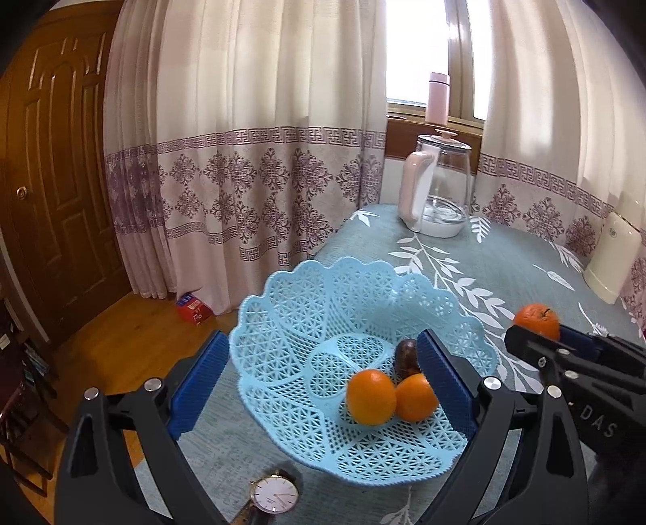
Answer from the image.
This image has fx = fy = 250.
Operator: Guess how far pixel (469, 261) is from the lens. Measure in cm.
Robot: 37.4 cm.
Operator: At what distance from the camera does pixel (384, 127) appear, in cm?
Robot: 59.0 cm.
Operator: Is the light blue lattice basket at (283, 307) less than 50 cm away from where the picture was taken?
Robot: Yes.
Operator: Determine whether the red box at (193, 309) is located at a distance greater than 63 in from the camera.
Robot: No.
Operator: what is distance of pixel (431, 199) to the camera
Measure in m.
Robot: 0.462 m.
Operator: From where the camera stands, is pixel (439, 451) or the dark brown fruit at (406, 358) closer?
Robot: Pixel (439, 451).
